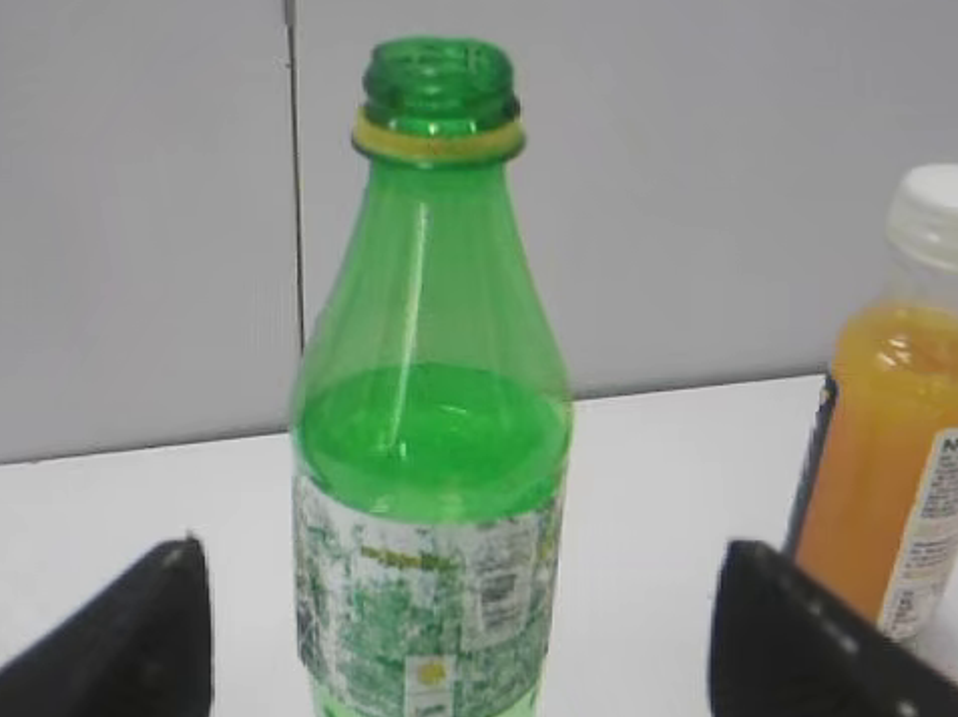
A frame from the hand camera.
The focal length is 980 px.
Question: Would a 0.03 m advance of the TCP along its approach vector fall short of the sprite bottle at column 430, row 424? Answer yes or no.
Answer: Yes

